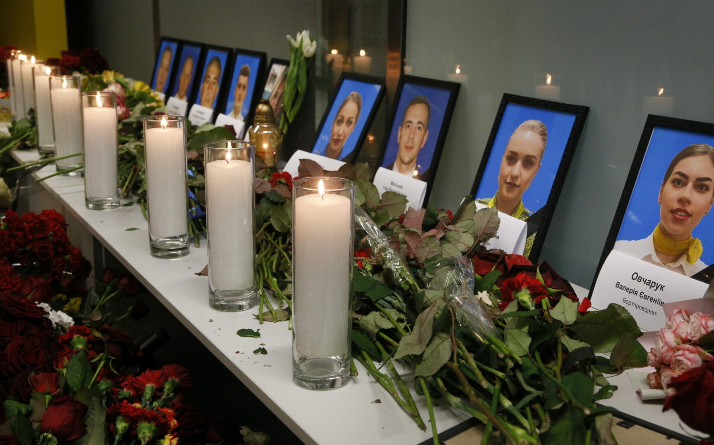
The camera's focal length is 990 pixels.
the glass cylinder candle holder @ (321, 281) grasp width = 0.08 m.
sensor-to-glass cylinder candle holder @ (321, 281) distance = 1.27 m.
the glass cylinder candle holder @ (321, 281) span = 0.27 m.
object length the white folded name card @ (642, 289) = 0.16 m.
